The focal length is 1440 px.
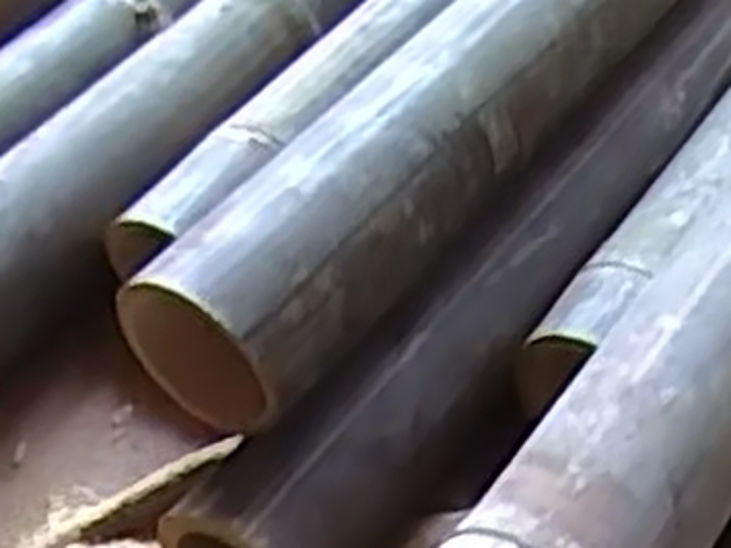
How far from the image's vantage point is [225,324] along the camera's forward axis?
52.3 cm

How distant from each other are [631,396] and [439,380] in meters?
0.123

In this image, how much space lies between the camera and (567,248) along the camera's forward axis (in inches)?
25.16

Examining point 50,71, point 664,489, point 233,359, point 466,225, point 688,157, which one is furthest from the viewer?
point 50,71

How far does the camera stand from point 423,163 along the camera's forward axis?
1.919 feet

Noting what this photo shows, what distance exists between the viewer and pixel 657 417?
0.473 m

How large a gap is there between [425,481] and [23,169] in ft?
0.875

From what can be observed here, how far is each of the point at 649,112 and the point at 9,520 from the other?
1.142 ft

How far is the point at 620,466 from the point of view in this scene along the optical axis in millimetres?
459

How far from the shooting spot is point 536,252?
24.73 inches

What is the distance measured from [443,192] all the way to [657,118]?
152mm

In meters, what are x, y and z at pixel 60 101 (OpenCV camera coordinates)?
(-0.158, -0.090, 0.766)

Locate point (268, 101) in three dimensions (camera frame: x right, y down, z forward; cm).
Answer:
(-5.0, -8.9, 74.6)

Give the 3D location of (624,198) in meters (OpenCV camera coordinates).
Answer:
(0.121, -0.035, 0.663)

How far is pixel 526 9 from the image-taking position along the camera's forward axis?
2.126 feet

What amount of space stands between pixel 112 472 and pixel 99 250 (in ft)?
0.355

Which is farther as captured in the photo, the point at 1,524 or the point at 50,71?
the point at 50,71

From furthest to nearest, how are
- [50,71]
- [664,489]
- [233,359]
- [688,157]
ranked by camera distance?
[50,71] > [688,157] > [233,359] > [664,489]

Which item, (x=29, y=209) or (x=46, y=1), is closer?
(x=29, y=209)

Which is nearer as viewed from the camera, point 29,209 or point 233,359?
point 233,359

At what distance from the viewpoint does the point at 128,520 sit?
61.5 centimetres

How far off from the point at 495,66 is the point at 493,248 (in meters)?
0.080

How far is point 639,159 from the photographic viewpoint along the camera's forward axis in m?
0.674
